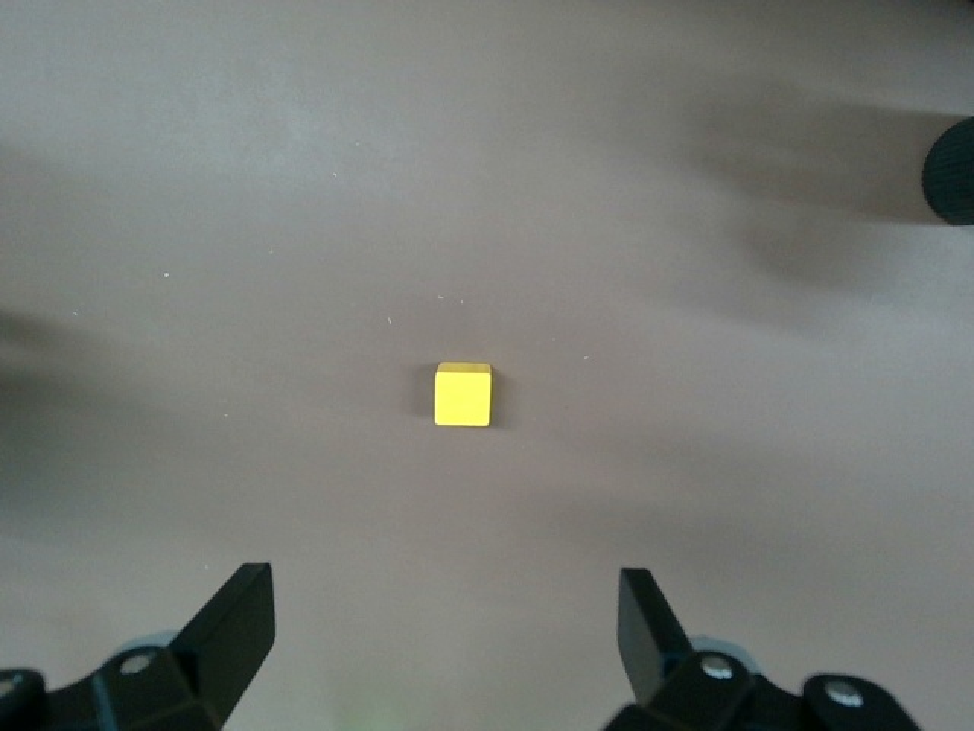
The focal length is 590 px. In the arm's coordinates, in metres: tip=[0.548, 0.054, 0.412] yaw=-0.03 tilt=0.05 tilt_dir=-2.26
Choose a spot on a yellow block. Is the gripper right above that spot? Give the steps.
Yellow block: at (461, 381)
Spot straight below the gripper: (487, 366)
Error right in the image ~ -0.023 m
Error up in the image ~ -0.009 m
Image right, in the arm's axes = (cos(yaw), sin(yaw)) = (cos(-0.03), sin(-0.03)) = (1.000, -0.030)
Image up, in the arm's axes = (-sin(yaw), cos(yaw)) = (0.030, 1.000)
Move = error right * image right + error up * image up = -0.023 * (1.000, -0.030) + (-0.009) * (0.030, 1.000) = (-0.023, -0.008) m
New position = tip + move = (0.548, 0.054) + (-0.023, -0.008) = (0.525, 0.046) m
Length of the move = sqrt((-0.023)**2 + (-0.008)**2) = 0.024 m
Lined up (within 0.02 m)? 0.024 >= 0.02, so no
